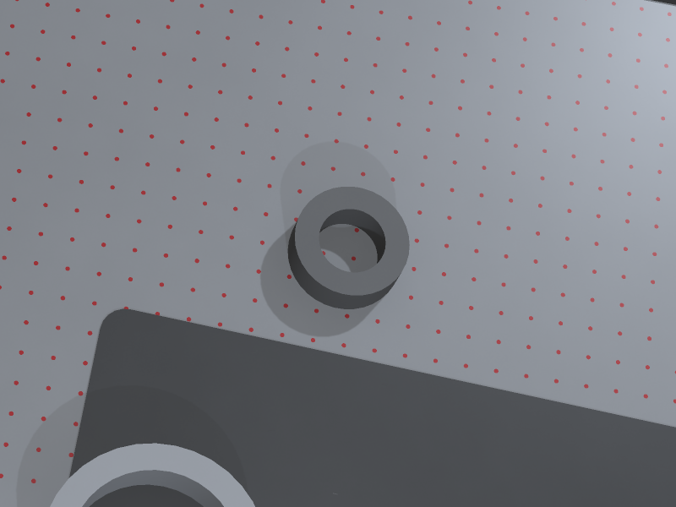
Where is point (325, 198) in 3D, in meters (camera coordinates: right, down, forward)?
(-0.006, -0.026, 1.170)

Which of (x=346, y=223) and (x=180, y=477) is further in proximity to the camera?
(x=346, y=223)

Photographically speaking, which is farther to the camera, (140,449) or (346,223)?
(346,223)

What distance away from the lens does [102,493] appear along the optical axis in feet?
3.636

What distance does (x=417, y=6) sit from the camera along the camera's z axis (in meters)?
1.238

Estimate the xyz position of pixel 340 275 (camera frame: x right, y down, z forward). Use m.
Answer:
(0.001, 0.010, 1.157)

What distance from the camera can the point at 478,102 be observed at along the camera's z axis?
1.225m

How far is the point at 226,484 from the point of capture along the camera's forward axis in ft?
3.622

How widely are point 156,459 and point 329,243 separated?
0.147 m

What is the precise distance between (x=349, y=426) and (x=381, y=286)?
6.7 cm

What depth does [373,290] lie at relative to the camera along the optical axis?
3.798ft

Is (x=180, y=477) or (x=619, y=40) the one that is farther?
(x=619, y=40)

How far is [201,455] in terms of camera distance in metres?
1.107

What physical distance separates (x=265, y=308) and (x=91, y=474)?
0.411ft

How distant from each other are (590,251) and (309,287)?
5.66 inches

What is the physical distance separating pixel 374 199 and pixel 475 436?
12.1cm

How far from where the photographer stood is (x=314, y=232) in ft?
3.813

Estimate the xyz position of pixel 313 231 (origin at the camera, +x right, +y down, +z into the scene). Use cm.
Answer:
(-1.2, -1.0, 116.2)

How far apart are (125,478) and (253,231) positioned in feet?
0.469

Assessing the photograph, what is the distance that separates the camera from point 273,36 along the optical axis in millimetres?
1217

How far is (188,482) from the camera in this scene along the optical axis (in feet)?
3.631
